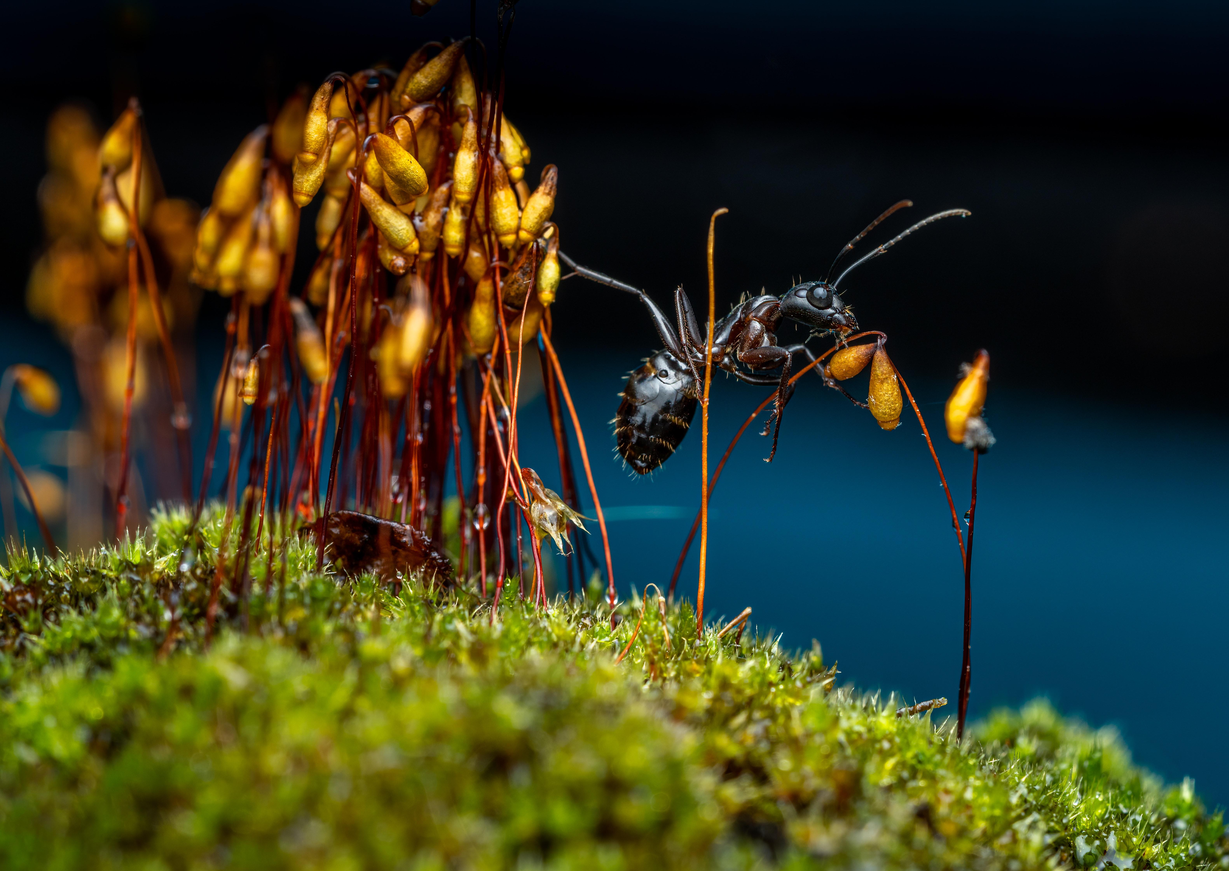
Could you estimate how far the black ant is from the camera?
1: 0.027 meters
2: 0.014 meters
Answer:
1: 0.027 meters
Could you estimate how far the surface at [690, 167] is from the camera?
1: 0.051 meters
2: 0.033 meters
3: 0.123 meters
4: 0.079 meters
Answer:
2: 0.033 meters
Could you estimate how far the surface at [1043, 434] is from the camera?
1: 0.035 meters
2: 0.021 meters
Answer:
1: 0.035 meters
Could you estimate how far the surface at [638, 409] is from the camera?
1: 0.042 meters
2: 0.026 meters
Answer:
2: 0.026 meters
Could you estimate how far the surface at [1152, 499] is from the camera?
1: 0.034 meters
2: 0.057 meters
3: 0.094 meters
4: 0.021 meters
Answer:
1: 0.034 meters
In three-dimensional space, how far apart are the surface at [1152, 499] and the black ant at [733, 348]? [metres]
Answer:
0.019 meters
